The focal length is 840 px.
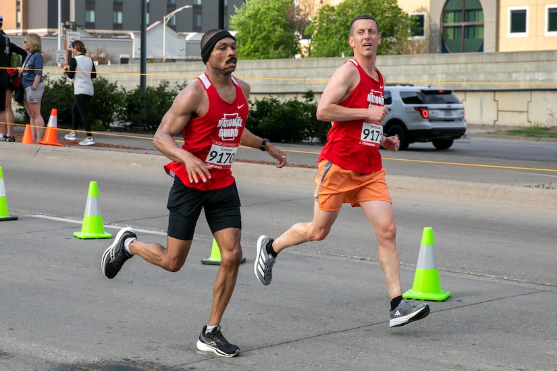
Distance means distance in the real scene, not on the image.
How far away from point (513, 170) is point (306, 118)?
6.29m

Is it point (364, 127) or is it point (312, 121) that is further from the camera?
point (312, 121)

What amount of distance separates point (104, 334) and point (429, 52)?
6082 centimetres

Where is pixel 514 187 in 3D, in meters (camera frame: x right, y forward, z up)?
(3.36, 11.95, -0.02)

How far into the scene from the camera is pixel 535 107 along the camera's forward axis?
1258 inches

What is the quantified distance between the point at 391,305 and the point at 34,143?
13.0m

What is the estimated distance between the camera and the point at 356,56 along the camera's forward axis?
5805 millimetres

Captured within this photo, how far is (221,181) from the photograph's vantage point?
5.12 m

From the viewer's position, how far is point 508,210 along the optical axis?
11.0 meters

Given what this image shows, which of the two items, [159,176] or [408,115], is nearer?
[159,176]

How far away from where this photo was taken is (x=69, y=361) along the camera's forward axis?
4652 millimetres

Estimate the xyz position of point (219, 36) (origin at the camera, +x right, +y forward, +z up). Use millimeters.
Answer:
(-355, 5016, 889)

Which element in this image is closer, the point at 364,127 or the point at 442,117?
the point at 364,127

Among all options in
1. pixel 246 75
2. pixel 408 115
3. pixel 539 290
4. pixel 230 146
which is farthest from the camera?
pixel 246 75

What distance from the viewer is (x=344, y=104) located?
5781mm

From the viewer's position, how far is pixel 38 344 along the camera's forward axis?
4.96 m

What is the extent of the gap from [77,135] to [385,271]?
14879mm

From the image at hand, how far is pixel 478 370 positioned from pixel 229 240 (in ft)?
5.22

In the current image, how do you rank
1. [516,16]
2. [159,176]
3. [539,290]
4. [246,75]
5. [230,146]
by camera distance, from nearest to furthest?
1. [230,146]
2. [539,290]
3. [159,176]
4. [246,75]
5. [516,16]

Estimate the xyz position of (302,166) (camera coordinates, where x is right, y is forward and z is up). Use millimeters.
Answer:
(412, 14641, 336)

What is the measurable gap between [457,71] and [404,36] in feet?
87.7

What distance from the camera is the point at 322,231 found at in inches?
237

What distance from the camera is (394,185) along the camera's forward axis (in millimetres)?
12859
